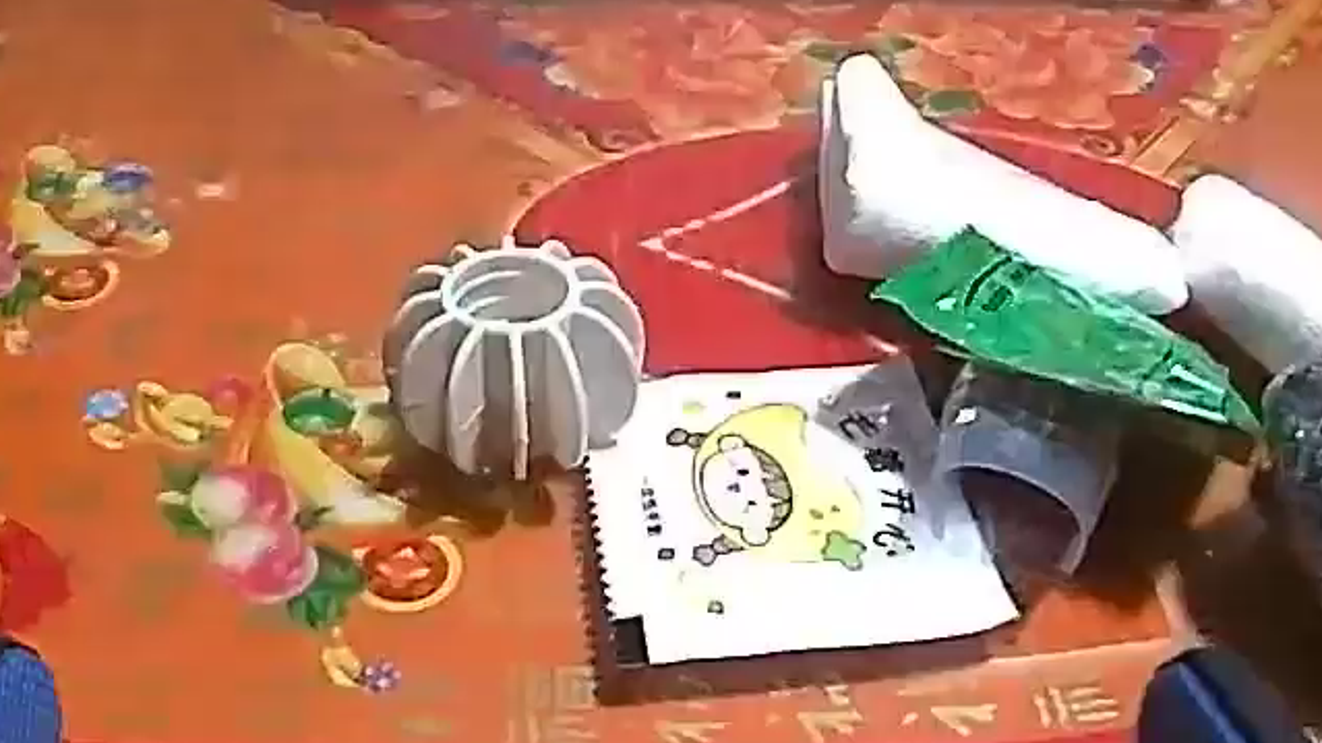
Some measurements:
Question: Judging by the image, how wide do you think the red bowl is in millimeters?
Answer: This photo doesn't show any red bowl.

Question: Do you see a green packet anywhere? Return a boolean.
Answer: True

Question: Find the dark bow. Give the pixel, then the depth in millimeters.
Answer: This image doesn't seem to have a dark bow in it.

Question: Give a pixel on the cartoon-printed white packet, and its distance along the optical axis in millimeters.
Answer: (793, 516), 206 millimeters

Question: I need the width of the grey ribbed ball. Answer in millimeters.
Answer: About 44 millimeters across.

